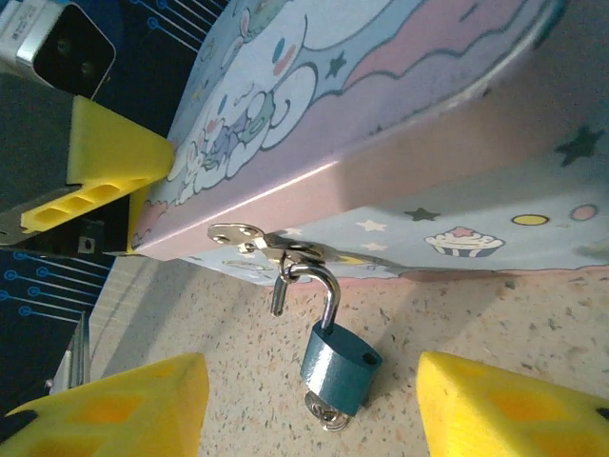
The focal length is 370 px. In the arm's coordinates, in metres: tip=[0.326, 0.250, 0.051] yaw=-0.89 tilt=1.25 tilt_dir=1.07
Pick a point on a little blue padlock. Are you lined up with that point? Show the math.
Little blue padlock: pixel (338, 367)
Going straight down, the gripper lands at: (413, 394)
Offset right in the picture ~ -0.011 m
Offset up in the picture ~ 0.007 m
Picture right, in the arm's axes = (cos(yaw), sin(yaw)) = (cos(-0.89), sin(-0.89)) = (0.629, -0.777)
Picture up, in the arm's axes = (-sin(yaw), cos(yaw)) = (0.777, 0.629)
Move = offset right * picture right + offset up * picture up = -0.011 * (0.629, -0.777) + 0.007 * (0.777, 0.629) = (-0.001, 0.013) m
Goal = tip + move = (0.326, 0.250) + (-0.001, 0.013) = (0.325, 0.263) m
Distance to move = sqrt((-0.001)**2 + 0.013**2) = 0.013 m
Lined up (within 0.02 m)? 0.013 < 0.02, so yes
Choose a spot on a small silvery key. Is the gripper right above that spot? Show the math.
Small silvery key: pixel (328, 416)
Going straight down, the gripper lands at: (413, 394)
Offset right in the picture ~ -0.033 m
Offset up in the picture ~ -0.003 m
Picture right, in the arm's axes = (cos(yaw), sin(yaw)) = (cos(-0.89), sin(-0.89)) = (0.629, -0.777)
Picture up, in the arm's axes = (-sin(yaw), cos(yaw)) = (0.777, 0.629)
Move = offset right * picture right + offset up * picture up = -0.033 * (0.629, -0.777) + (-0.003) * (0.777, 0.629) = (-0.023, 0.024) m
Goal = tip + move = (0.326, 0.250) + (-0.023, 0.024) = (0.303, 0.274) m
Distance to move = sqrt((-0.023)**2 + 0.024**2) = 0.033 m
Lined up (within 0.02 m)? 0.033 >= 0.02, so no
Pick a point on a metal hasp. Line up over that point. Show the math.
Metal hasp: pixel (249, 236)
Going straight down, the gripper lands at: (413, 394)
Offset right in the picture ~ -0.003 m
Offset up in the picture ~ 0.033 m
Picture right, in the arm's axes = (cos(yaw), sin(yaw)) = (cos(-0.89), sin(-0.89)) = (0.629, -0.777)
Picture up, in the arm's axes = (-sin(yaw), cos(yaw)) = (0.777, 0.629)
Move = offset right * picture right + offset up * picture up = -0.003 * (0.629, -0.777) + 0.033 * (0.777, 0.629) = (0.024, 0.023) m
Goal = tip + move = (0.326, 0.250) + (0.024, 0.023) = (0.350, 0.273) m
Distance to move = sqrt(0.024**2 + 0.023**2) = 0.033 m
Lined up before the move (within 0.02 m)? 0.033 >= 0.02, so no
